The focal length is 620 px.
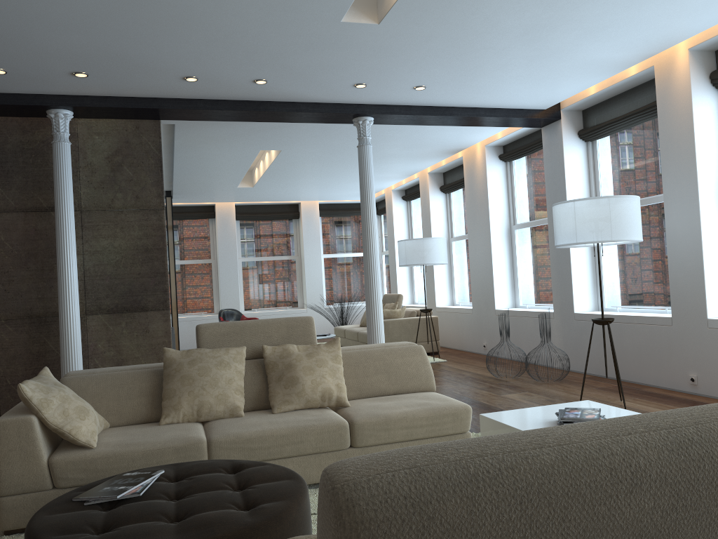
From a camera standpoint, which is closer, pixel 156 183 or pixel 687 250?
pixel 687 250

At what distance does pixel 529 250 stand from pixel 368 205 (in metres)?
2.97

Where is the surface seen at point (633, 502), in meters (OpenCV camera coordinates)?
(0.33, 0.28, 0.75)

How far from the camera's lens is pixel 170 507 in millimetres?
2310

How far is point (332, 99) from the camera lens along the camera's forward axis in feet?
20.3

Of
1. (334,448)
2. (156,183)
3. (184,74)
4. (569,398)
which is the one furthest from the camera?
(156,183)

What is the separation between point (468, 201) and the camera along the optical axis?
940 cm

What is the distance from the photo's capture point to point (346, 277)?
1413 centimetres

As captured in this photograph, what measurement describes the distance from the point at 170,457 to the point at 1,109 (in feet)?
13.3

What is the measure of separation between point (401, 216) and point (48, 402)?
9894mm

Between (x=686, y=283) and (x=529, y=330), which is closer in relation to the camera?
(x=686, y=283)

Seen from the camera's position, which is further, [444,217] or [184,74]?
[444,217]

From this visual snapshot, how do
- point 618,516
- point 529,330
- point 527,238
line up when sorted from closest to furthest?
point 618,516, point 529,330, point 527,238

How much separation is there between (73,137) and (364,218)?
2.96 metres

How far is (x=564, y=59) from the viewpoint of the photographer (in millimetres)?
5428

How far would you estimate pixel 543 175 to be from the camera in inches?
320

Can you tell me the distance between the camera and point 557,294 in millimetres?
7339

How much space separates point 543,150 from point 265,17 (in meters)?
4.33

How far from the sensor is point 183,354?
12.6 feet

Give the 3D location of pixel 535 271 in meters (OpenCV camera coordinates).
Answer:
(2.37, 0.03, 8.37)

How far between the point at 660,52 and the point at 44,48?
17.0ft

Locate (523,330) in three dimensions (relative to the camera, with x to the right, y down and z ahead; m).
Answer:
(2.14, 0.80, 8.10)

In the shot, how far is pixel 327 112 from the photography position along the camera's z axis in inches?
248
